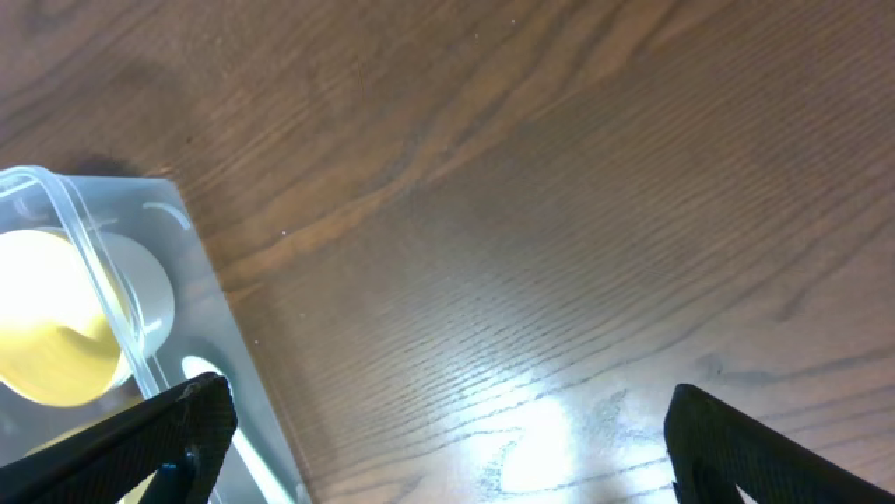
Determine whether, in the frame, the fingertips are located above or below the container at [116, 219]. The fingertips appear below the container at [116, 219] in the frame.
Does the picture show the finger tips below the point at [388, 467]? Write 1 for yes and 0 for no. 0.
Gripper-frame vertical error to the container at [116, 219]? It's 30 mm down.
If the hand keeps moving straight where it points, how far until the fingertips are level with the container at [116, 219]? Still 197 mm.
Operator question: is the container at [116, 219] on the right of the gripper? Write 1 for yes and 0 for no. 0
